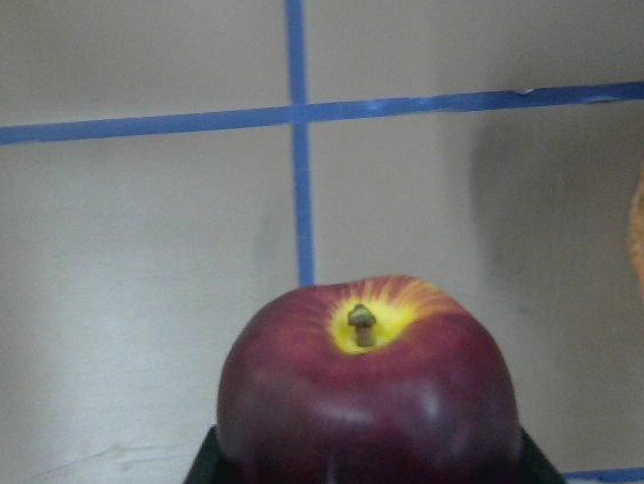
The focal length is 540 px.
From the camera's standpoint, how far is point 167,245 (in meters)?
0.314

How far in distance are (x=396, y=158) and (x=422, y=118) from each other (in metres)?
0.026

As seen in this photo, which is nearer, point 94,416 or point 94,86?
point 94,86

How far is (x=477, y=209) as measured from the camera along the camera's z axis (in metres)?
0.310

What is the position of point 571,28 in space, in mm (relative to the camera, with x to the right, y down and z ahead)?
(136, -117, 294)

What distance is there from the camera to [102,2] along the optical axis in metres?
0.293

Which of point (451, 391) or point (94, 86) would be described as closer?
point (451, 391)

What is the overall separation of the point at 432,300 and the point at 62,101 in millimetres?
257

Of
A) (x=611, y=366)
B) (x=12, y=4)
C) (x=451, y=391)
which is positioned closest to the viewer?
(x=451, y=391)

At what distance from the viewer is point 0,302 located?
31.9 cm

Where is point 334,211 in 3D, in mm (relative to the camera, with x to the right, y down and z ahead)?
(7, -17, 310)

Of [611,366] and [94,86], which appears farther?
[611,366]

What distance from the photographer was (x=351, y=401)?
0.110 meters

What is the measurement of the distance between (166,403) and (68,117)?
17.8 centimetres

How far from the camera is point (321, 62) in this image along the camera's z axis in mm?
297

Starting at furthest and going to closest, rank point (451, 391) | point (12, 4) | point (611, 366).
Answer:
point (611, 366) → point (12, 4) → point (451, 391)

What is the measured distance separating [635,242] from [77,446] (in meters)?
0.343

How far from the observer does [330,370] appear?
0.381ft

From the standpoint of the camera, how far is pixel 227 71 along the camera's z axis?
29.8 cm

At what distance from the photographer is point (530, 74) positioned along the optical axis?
29.8cm

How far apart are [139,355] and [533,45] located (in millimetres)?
289

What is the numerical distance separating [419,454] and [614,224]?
258 millimetres

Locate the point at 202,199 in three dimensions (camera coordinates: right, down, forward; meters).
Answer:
(-0.069, -0.025, 0.309)
